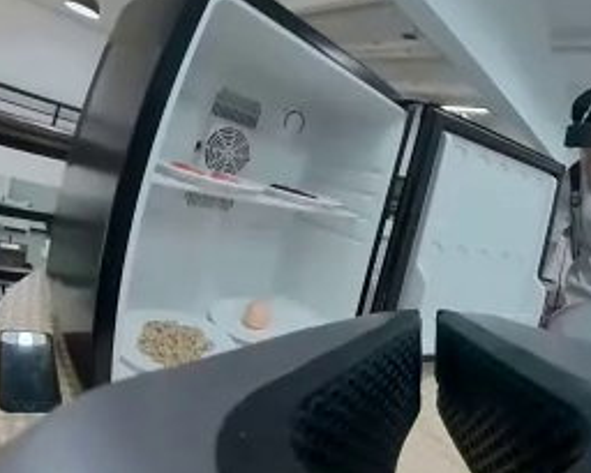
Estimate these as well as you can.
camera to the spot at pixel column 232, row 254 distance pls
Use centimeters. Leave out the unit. 67.5
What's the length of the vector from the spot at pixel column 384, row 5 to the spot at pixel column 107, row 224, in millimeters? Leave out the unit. 3928
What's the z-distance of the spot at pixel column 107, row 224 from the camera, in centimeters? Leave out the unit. 33.3
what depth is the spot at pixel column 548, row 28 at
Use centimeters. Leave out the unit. 276.2
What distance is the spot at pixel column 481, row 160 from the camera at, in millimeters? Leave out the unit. 570
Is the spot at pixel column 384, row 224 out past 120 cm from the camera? No
